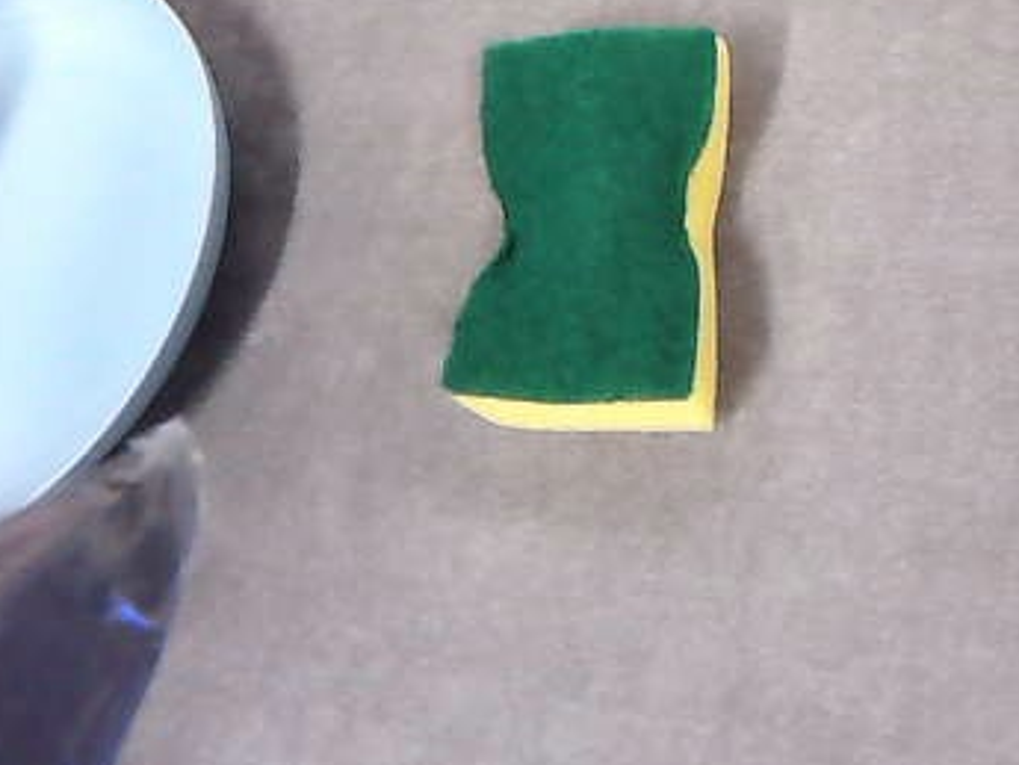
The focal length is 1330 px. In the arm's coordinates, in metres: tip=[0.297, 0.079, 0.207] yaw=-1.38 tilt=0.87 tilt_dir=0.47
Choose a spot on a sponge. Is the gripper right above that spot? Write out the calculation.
Sponge: at (592, 228)
Spot straight below the gripper: (916, 696)
Gap right in the picture ≈ -0.068 m
Gap up in the picture ≈ 0.108 m
Picture right, in the arm's axes = (cos(yaw), sin(yaw)) = (cos(-1.38), sin(-1.38)) = (0.190, -0.982)
Picture up, in the arm's axes = (-sin(yaw), cos(yaw)) = (0.982, 0.190)
Move = gap right × picture right + gap up × picture up = -0.068 × (0.190, -0.982) + 0.108 × (0.982, 0.190) = (0.093, 0.087) m
Goal = tip + move = (0.297, 0.079) + (0.093, 0.087) = (0.390, 0.166) m
Distance to move = √(0.093² + 0.087²) = 0.127 m
Lined up (within 0.02 m)? 0.127 ≥ 0.02, so no
